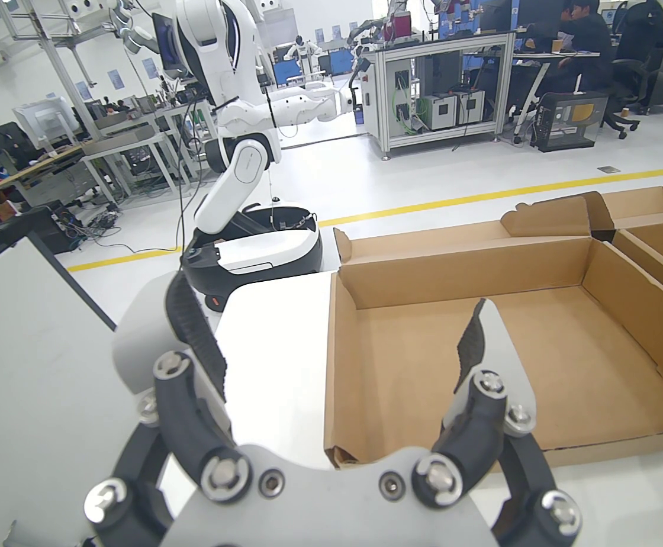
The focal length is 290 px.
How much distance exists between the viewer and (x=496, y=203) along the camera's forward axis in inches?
76.90

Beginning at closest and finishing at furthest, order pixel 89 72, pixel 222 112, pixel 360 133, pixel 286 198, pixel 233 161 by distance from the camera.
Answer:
1. pixel 222 112
2. pixel 233 161
3. pixel 286 198
4. pixel 360 133
5. pixel 89 72

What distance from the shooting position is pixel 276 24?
14.870ft

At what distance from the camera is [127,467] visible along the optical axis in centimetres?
6.9

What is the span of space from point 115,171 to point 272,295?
4091mm

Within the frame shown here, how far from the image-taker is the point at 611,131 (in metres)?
2.678

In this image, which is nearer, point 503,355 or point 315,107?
point 503,355

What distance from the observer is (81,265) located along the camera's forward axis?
235.7cm

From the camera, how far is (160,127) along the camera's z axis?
3197mm

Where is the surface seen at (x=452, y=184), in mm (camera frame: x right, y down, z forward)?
(966, -705, 2266)

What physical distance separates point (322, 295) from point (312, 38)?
18.637ft

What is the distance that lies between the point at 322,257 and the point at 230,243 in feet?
1.780

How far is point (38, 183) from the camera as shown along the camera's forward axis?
105.81 inches

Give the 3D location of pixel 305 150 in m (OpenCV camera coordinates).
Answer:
(-0.327, -1.534, 3.559)

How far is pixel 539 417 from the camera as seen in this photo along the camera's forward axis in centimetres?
23.5

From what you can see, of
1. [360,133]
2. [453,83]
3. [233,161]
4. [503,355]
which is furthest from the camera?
[360,133]

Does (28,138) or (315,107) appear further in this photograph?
(28,138)

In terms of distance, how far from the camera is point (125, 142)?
2.944m

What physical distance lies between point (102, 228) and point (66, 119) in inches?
57.89

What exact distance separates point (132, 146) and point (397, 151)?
2781 millimetres

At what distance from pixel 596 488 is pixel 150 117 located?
13.604 ft

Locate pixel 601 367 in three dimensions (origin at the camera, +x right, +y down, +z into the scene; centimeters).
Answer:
(26.5, 9.2, 25.8)

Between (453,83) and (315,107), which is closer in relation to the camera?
(315,107)
